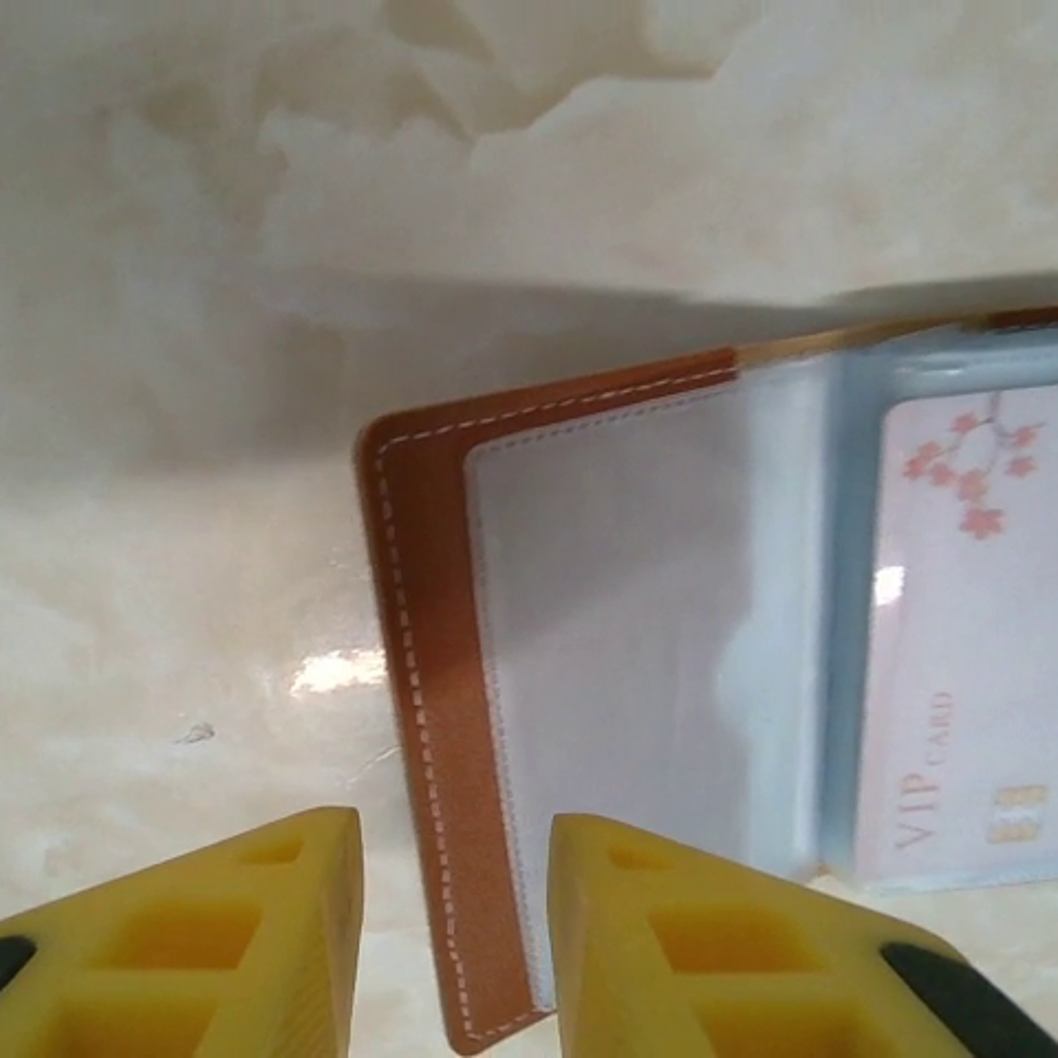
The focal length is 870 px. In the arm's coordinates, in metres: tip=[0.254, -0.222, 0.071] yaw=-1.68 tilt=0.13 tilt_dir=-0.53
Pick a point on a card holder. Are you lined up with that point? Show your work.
Card holder: at (417, 662)
Spot straight below the gripper: (441, 652)
Offset right in the image ~ -0.004 m
Offset up in the image ~ -0.002 m
Image right, in the arm's axes = (cos(yaw), sin(yaw)) = (cos(-1.68), sin(-1.68)) = (-0.109, -0.994)
Image up, in the arm's axes = (-sin(yaw), cos(yaw)) = (0.994, -0.109)
Move = offset right * image right + offset up * image up = -0.004 * (-0.109, -0.994) + (-0.002) * (0.994, -0.109) = (-0.002, 0.004) m
Goal = tip + move = (0.254, -0.222) + (-0.002, 0.004) = (0.252, -0.218) m
Distance to move = sqrt((-0.002)**2 + 0.004**2) = 0.004 m
Lined up (within 0.02 m)? 0.004 < 0.02, so yes
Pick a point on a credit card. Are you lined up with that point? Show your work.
Credit card: at (1028, 640)
Spot straight below the gripper: (441, 652)
Offset right in the image ~ 0.094 m
Offset up in the image ~ 0.003 m
Image right, in the arm's axes = (cos(yaw), sin(yaw)) = (cos(-1.68), sin(-1.68)) = (-0.109, -0.994)
Image up, in the arm's axes = (-sin(yaw), cos(yaw)) = (0.994, -0.109)
Move = offset right * image right + offset up * image up = 0.094 * (-0.109, -0.994) + 0.003 * (0.994, -0.109) = (-0.007, -0.094) m
Goal = tip + move = (0.254, -0.222) + (-0.007, -0.094) = (0.247, -0.316) m
Distance to move = sqrt((-0.007)**2 + (-0.094)**2) = 0.094 m
Lined up (within 0.02 m)? 0.094 >= 0.02, so no
